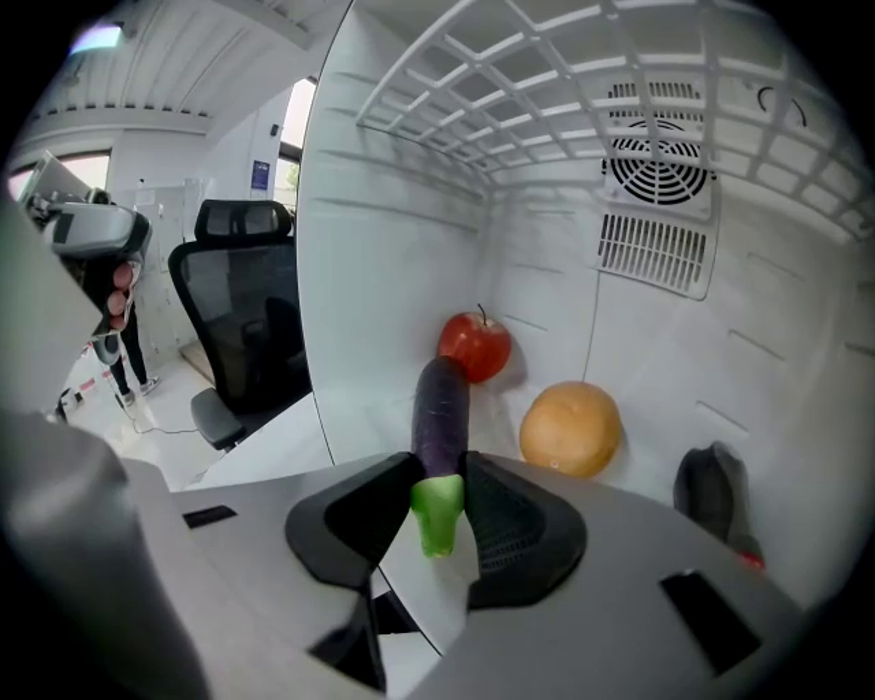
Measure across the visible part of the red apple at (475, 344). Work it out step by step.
Real span ≈ 7.7 cm
Endpoints: (449, 320), (502, 369)
Span in pixels = √((502 - 449)² + (369 - 320)²) = 72 px
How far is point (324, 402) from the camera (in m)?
0.19
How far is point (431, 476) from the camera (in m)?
0.10
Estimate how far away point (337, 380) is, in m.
0.20
